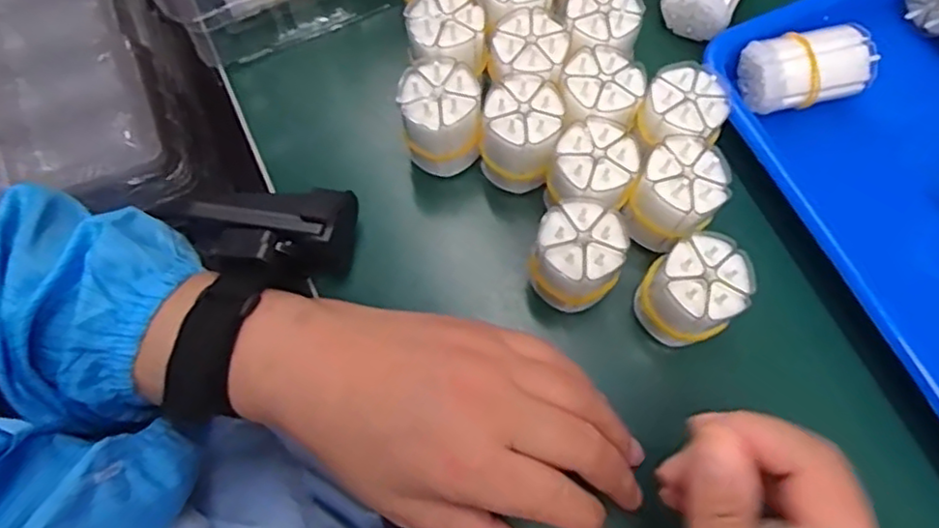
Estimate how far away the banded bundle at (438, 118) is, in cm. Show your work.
Edge pixels: (438, 57), (438, 177)
True size ≈ 6.2 cm
Apparent size = 177 - 57 = 120 px
Focal length ≈ 660 px
Depth = focal length · true size / apparent size = 660 · 6.2 / 120 = 34.1 cm
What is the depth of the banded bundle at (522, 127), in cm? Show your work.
Edge pixels: (522, 74), (522, 193)
True size ≈ 6.0 cm
Apparent size = 193 - 74 = 119 px
Depth = focal length · true size / apparent size = 660 · 6.0 / 119 = 33.3 cm
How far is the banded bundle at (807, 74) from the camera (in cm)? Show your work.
Edge pixels: (736, 80), (879, 56)
True size ≈ 7.8 cm
Apparent size = √((879 - 736)² + (80 - 56)²) = 145 px
Depth = focal length · true size / apparent size = 660 · 7.8 / 145 = 35.5 cm
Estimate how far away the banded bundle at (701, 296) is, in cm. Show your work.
Edge pixels: (648, 334), (741, 249)
True size ≈ 5.8 cm
Apparent size = √((741 - 648)² + (334 - 249)²) = 126 px
Depth = focal length · true size / apparent size = 660 · 5.8 / 126 = 30.4 cm
